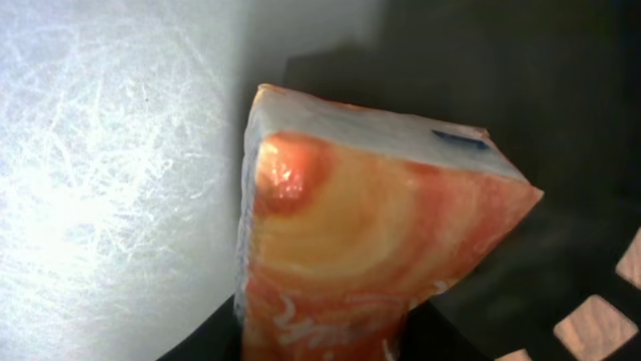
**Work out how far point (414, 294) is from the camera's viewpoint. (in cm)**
7.0

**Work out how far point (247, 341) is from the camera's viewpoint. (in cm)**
6.9

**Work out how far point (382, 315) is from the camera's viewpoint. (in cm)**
7.0

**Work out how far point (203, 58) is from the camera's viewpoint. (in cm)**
8.4

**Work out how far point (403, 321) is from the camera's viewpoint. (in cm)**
7.0

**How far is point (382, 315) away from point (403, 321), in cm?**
0.5

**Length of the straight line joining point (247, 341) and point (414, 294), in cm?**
3.7

